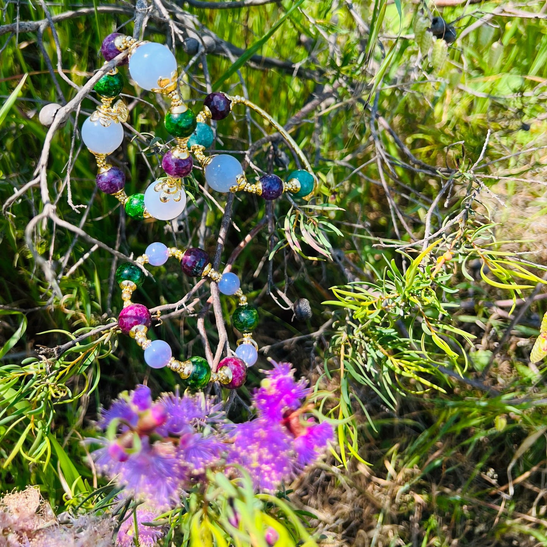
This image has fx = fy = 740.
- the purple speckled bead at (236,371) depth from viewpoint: 29.2 centimetres
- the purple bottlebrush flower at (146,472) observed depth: 21.6 centimetres
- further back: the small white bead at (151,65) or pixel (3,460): Pixel (3,460)
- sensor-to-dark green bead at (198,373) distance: 28.8 centimetres
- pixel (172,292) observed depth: 39.5 centimetres
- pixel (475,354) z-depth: 38.3 centimetres
